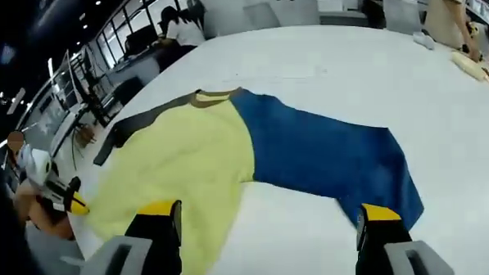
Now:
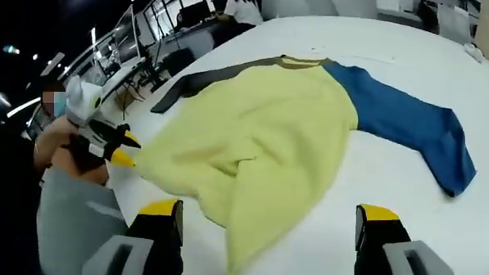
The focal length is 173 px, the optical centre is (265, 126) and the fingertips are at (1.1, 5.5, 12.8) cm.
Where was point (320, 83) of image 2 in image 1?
[223, 124]
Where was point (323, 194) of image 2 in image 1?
[212, 265]
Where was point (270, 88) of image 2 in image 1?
[179, 136]
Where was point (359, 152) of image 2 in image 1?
[253, 209]
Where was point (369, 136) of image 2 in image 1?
[267, 187]
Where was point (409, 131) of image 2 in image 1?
[322, 172]
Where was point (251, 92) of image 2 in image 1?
[163, 142]
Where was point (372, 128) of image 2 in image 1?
[271, 176]
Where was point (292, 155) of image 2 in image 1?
[190, 215]
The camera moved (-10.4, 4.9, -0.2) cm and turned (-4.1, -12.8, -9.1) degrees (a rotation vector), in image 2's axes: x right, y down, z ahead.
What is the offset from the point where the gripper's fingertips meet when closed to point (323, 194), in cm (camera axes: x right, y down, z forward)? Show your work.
Same point in image 1: (212, 265)
Lens distortion: too large to triangulate
Depth by eye ≈ 16.6 cm
Right of the camera ≈ 6.2 cm
Down from the camera ≈ 7.2 cm
Offset = (right, down, depth) − fingertips = (6.2, 7.2, 16.6) − (1.1, 5.5, 12.8) = (5.1, 1.7, 3.8) cm
If I closed now, would that point be between the fingertips? no
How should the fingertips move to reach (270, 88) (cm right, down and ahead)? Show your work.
Same point in image 1: (179, 136)
Lens distortion: too large to triangulate
Depth by eye ≈ 33.1 cm
Right of the camera = (x − centre x) × depth / focal length = (270 − 265) × 33.1 / 173 = 1.0 cm
Down from the camera = (y − centre y) × depth / focal length = (88 − 126) × 33.1 / 173 = -7.3 cm
Offset = (right, down, depth) − fingertips = (1.0, -7.3, 33.1) − (1.1, 5.5, 12.8) = (-0.1, -12.8, 20.3) cm
If I closed now, would that point be between the fingertips? no
